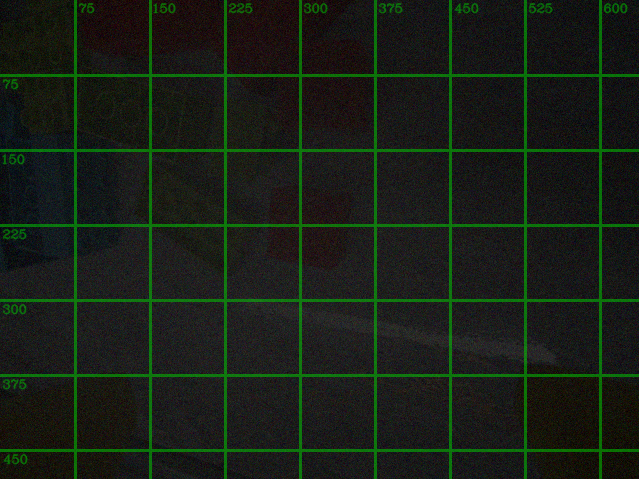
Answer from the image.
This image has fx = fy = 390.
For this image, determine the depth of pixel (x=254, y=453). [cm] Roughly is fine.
22 cm
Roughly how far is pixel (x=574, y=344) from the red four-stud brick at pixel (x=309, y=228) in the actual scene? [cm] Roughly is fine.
12 cm
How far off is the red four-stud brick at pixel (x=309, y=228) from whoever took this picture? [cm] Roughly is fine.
17 cm
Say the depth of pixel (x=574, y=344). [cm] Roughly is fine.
16 cm
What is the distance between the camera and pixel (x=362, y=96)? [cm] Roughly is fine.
16 cm
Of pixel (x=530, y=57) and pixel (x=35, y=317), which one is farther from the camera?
pixel (x=35, y=317)
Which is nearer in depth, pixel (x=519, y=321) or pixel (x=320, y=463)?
pixel (x=519, y=321)
